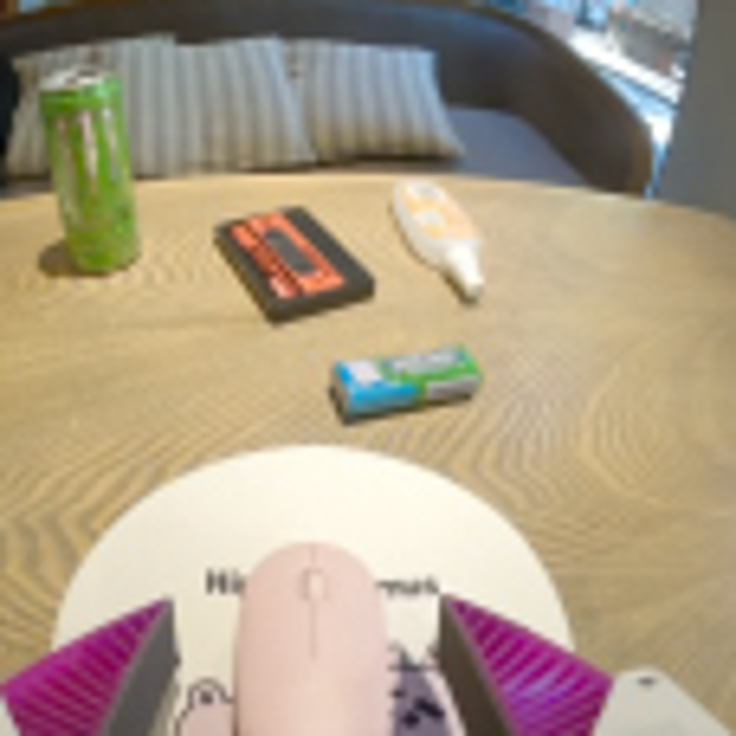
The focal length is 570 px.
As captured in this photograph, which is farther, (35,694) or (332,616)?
(332,616)

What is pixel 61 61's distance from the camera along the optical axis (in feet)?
3.47

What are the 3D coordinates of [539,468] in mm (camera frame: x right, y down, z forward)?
(96, 54, 301)

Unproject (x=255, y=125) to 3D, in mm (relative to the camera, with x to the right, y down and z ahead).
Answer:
(-209, -478, 1024)

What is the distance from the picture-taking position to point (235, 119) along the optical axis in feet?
3.34

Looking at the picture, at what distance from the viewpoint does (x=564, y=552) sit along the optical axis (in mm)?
263

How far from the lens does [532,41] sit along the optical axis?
1247 millimetres

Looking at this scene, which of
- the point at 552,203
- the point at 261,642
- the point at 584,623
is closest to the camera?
the point at 261,642

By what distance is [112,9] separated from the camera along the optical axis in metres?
1.11

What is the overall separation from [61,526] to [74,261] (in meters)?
0.22

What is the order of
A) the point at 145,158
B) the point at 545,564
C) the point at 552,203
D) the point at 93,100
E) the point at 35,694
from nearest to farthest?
the point at 35,694 → the point at 545,564 → the point at 93,100 → the point at 552,203 → the point at 145,158

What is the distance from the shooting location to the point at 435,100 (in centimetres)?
115.3

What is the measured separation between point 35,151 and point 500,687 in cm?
125.5

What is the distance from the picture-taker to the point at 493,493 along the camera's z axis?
0.936ft

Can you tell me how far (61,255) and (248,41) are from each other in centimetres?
100.1

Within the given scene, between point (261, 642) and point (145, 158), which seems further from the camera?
point (145, 158)

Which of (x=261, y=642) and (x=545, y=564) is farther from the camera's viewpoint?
(x=545, y=564)

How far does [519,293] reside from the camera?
42.0 cm

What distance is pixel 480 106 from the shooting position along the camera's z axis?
1.36 metres

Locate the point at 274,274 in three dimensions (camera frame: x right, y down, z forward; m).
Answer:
(-0.063, -0.064, 0.378)

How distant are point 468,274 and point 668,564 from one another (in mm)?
240

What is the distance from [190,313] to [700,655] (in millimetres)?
372

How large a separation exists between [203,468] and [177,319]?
0.12m
